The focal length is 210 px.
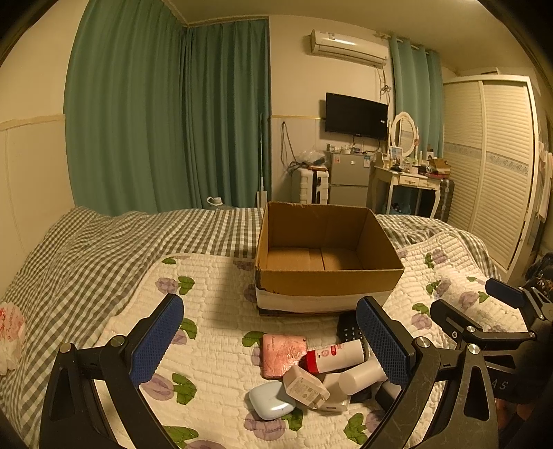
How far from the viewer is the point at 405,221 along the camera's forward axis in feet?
1.99

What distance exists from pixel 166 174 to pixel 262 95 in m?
1.24

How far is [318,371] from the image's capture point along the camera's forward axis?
22.8cm

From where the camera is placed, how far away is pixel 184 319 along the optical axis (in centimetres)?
28.8

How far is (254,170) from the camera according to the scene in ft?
7.15

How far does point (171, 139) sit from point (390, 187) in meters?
2.08

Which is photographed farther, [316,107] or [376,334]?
[316,107]

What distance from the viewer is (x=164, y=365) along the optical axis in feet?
0.67

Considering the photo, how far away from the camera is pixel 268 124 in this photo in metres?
1.94

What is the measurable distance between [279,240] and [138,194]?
3.976 ft

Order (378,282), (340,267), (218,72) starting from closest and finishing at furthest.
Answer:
(378,282) < (340,267) < (218,72)

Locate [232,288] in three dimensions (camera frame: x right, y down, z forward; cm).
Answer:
(-6.2, 8.9, 35.7)

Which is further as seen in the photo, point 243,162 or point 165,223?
point 243,162

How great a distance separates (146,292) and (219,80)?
7.377ft

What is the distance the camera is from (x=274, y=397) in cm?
18.8

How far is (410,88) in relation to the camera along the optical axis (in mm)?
1575

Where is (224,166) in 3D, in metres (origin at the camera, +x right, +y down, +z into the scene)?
(-0.466, -0.737, 2.125)
